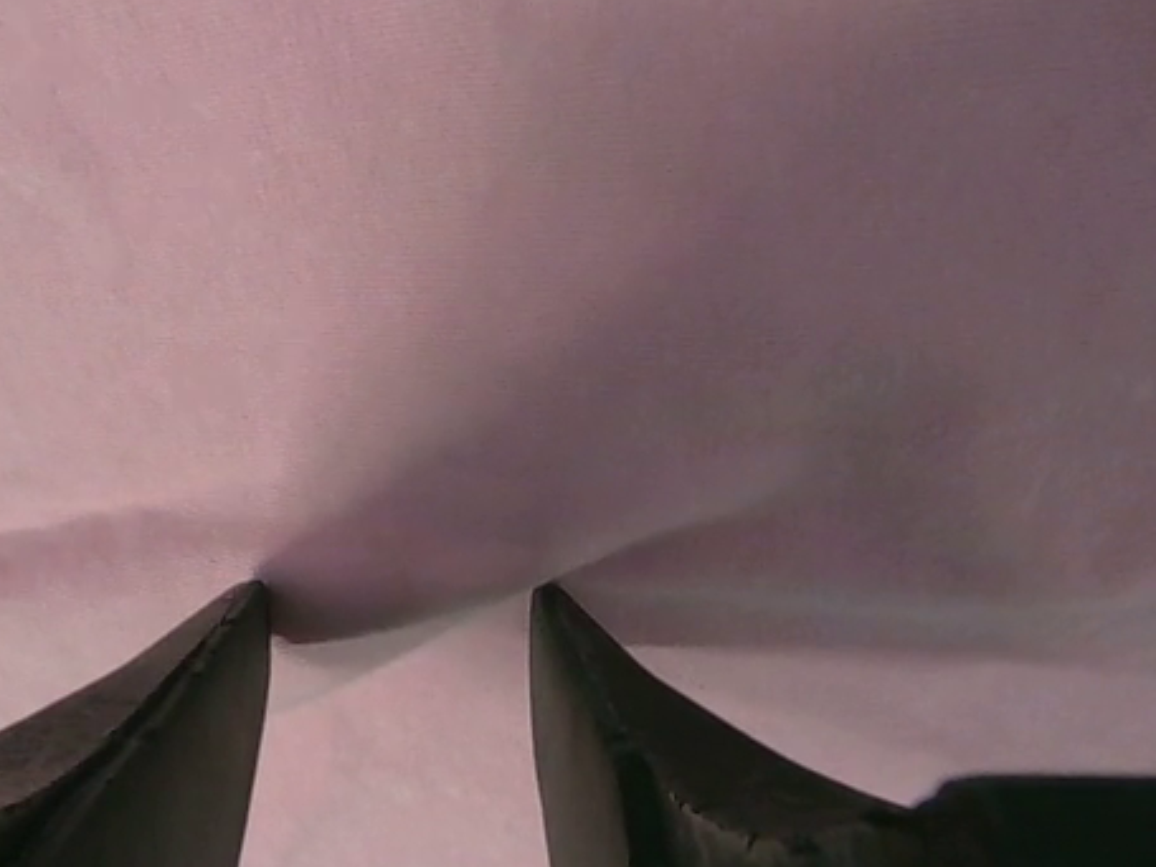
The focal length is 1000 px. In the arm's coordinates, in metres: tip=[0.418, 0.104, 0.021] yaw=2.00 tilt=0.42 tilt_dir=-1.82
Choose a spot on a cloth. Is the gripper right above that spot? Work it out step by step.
Cloth: pixel (718, 257)
Spot straight below the gripper: (410, 579)
Offset right in the picture ≈ 0.037 m
Offset up in the picture ≈ 0.057 m
Picture right, in the arm's axes = (cos(yaw), sin(yaw)) = (cos(2.00), sin(2.00)) = (-0.416, 0.909)
Picture up, in the arm's axes = (-sin(yaw), cos(yaw)) = (-0.909, -0.416)
Move = offset right · picture right + offset up · picture up = 0.037 · (-0.416, 0.909) + 0.057 · (-0.909, -0.416) = (-0.067, 0.010) m
Goal = tip + move = (0.418, 0.104) + (-0.067, 0.010) = (0.351, 0.114) m
Length of the move = √((-0.067)² + 0.010²) = 0.068 m
Lined up (within 0.02 m)? 0.068 ≥ 0.02, so no
